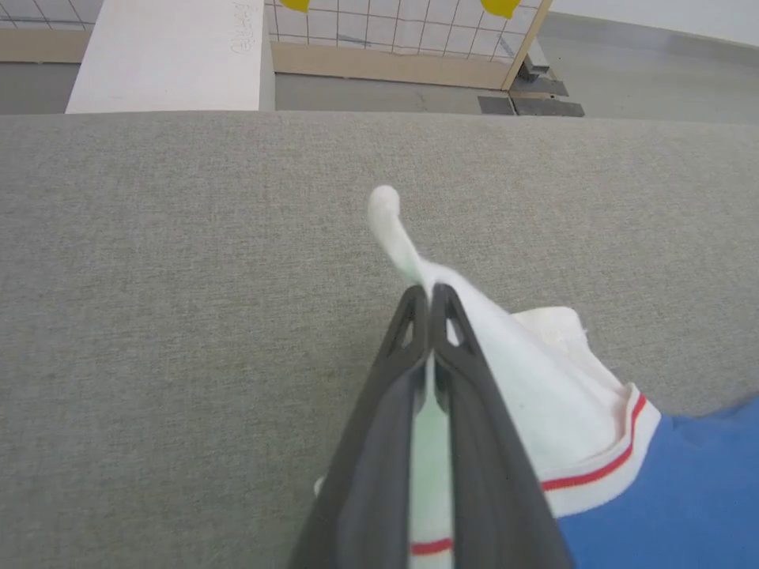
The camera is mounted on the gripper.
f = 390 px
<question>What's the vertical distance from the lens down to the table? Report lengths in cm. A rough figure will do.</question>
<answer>approx. 17 cm</answer>
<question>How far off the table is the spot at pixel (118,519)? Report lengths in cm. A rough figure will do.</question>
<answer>approx. 0 cm</answer>
